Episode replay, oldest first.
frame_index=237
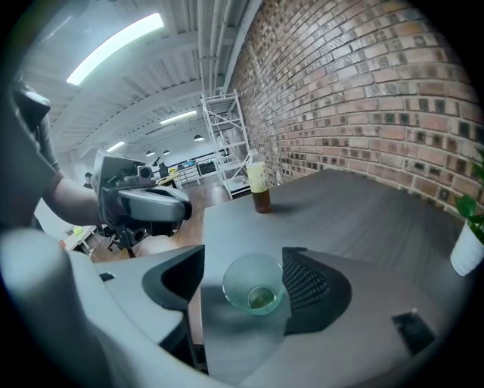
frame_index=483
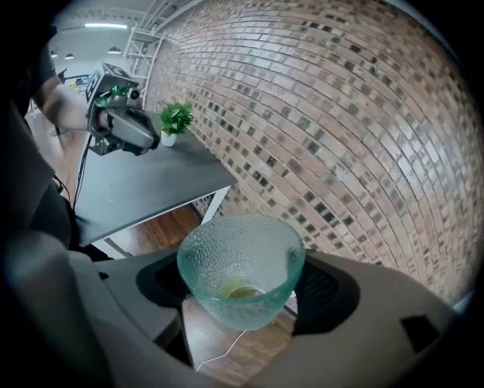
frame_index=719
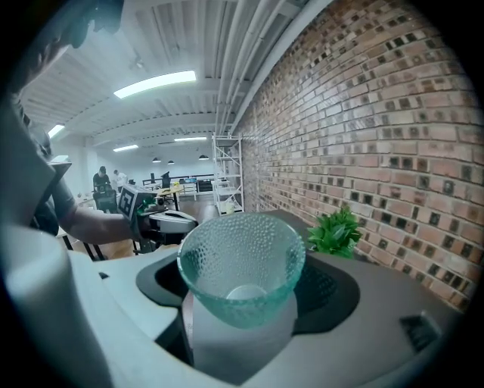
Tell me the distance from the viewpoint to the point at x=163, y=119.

279.7 cm.

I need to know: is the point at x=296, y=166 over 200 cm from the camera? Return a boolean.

False

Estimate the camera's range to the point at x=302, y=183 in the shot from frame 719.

85.0 cm.

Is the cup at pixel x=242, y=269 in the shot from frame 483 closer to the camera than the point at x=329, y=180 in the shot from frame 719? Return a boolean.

True

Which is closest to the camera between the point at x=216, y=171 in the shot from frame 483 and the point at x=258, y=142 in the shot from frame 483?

The point at x=258, y=142 in the shot from frame 483.

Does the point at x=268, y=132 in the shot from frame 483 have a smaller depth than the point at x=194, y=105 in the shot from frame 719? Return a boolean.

True

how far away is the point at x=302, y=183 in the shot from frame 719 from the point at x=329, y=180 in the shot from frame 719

24.6 cm.

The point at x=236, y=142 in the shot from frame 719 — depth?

283.9 cm.

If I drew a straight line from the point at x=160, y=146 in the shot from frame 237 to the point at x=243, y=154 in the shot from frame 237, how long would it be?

395.0 cm.

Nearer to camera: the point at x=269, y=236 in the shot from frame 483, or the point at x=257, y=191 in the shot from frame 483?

The point at x=269, y=236 in the shot from frame 483.

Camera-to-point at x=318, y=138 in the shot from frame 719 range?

64.6 cm.

